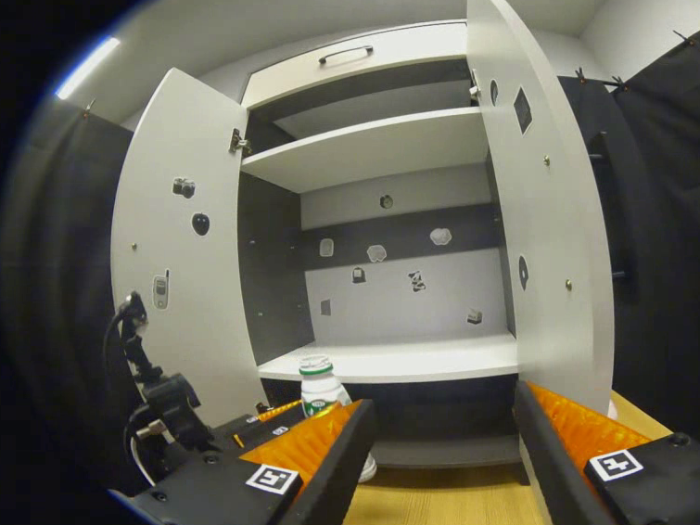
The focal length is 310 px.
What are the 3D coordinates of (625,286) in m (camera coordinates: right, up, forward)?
(0.831, -0.079, 0.615)

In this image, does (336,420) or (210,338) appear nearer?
(336,420)

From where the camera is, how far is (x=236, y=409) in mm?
418

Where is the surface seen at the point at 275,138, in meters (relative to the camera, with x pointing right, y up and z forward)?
(-0.187, 0.313, 0.613)

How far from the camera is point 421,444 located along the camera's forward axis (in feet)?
1.39

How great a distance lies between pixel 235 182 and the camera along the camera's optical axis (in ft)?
1.63

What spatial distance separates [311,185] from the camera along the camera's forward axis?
0.67 metres

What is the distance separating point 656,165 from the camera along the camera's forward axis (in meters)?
0.51

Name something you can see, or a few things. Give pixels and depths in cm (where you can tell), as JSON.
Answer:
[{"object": "desk", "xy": [468, 524]}, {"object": "bottle", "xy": [320, 390]}, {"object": "cabinet", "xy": [394, 236], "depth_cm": 65.5}]

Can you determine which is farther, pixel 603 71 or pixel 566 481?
pixel 603 71

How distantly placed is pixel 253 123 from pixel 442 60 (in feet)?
1.26

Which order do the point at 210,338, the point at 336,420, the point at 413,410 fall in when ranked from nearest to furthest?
the point at 336,420 < the point at 210,338 < the point at 413,410

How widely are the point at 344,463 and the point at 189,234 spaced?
41.0 cm

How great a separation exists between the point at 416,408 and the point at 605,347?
56.4cm

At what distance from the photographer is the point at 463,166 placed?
591mm

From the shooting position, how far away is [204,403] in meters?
0.36

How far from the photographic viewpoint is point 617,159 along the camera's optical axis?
617 mm

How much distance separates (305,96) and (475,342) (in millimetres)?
622
